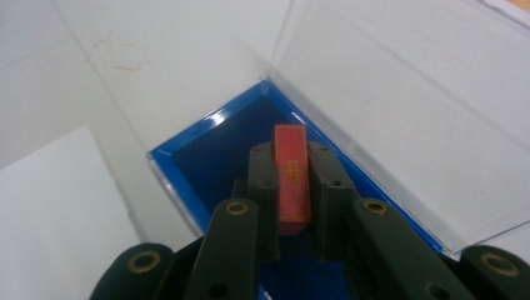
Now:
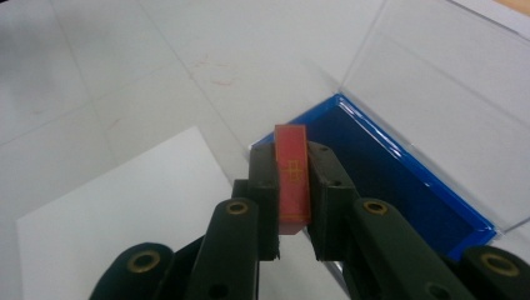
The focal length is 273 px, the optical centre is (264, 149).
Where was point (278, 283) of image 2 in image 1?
out of view
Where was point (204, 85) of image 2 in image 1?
[103, 71]
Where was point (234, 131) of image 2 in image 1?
[137, 131]
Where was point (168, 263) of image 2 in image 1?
on the gripper
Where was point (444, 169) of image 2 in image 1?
[389, 171]
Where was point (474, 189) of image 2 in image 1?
[422, 194]
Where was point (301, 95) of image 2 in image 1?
[225, 82]
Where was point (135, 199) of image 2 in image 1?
out of view
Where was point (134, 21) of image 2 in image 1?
out of view
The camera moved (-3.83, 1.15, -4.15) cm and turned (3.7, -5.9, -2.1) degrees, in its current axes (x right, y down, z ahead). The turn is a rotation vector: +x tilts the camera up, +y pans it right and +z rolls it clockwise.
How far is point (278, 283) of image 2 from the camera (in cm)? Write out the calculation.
Same point in image 1: out of view, so can't triangulate
Depth by eye ≈ 16.3 cm
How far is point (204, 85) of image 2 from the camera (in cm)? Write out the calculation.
Same point in image 1: (103, 71)
Lens distortion: small
With the camera's turn undone = (103, 71) rotated by (-3.7, 5.9, 2.1) degrees = (143, 88)
Shift in x = 143 − 204 = -61 px
Pixels from centre = 143 − 264 = -121 px
Depth = (focal length × move right − pixels from centre × move ahead) / shift = (273 × (-3.83) − (-121) × (-4.15)) / (-61) = (-1045.59 − 502.15) / (-61) = -1547.74 / (-61) = 25.4 cm
